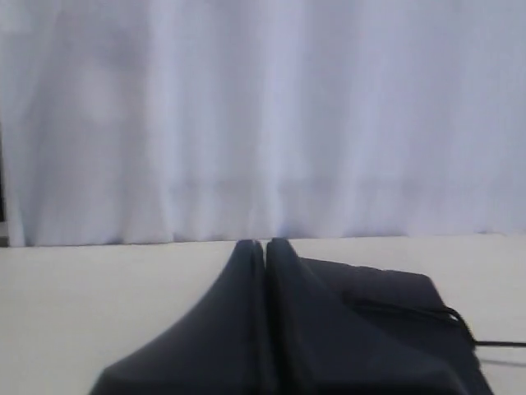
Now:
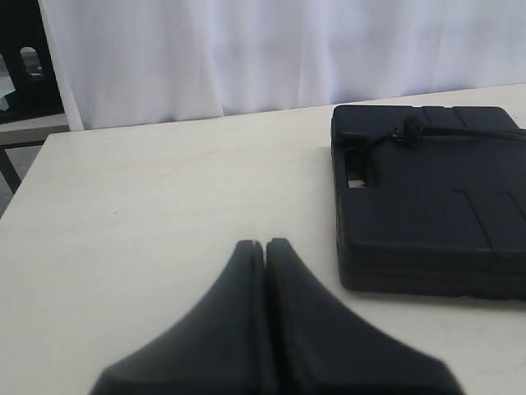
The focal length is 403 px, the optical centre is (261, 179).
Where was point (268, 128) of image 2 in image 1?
[214, 263]
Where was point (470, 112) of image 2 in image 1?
[399, 278]
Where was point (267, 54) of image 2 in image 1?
[221, 191]
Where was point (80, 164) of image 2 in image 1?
[12, 291]
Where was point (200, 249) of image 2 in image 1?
out of view
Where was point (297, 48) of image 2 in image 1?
[250, 188]
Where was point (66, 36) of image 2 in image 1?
[24, 160]
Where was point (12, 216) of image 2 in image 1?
out of view
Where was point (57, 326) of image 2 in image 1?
out of view
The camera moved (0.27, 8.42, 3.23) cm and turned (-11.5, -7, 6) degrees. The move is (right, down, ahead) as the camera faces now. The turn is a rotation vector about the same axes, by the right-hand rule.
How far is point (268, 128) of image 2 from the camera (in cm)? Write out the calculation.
In image 1: (214, 263)
Lens distortion: small
With the camera's turn undone = (214, 263) rotated by (11.5, 7, -6) degrees = (269, 182)
Disparity in y = 182 − 128 = 54 px
Pixels from centre = 182 − 179 = 3 px
Depth = (focal length × move down − pixels from centre × move ahead) / disparity = (403 × 8.42 − 3 × 3.23) / 54 = (3393.26 − 9.69) / 54 = 3383.57 / 54 = 62.7 cm
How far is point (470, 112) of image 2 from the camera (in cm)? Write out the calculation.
In image 1: (399, 278)
Lens distortion: small
With the camera's turn undone = (399, 278) rotated by (11.5, 7, -6) degrees = (458, 180)
Disparity in y = 180 − 112 = 68 px
Pixels from centre = 180 − 179 = 1 px
Depth = (focal length × move down − pixels from centre × move ahead) / disparity = (403 × 8.42 − 1 × 3.23) / 68 = (3393.26 − 3.23) / 68 = 3390.03 / 68 = 49.9 cm
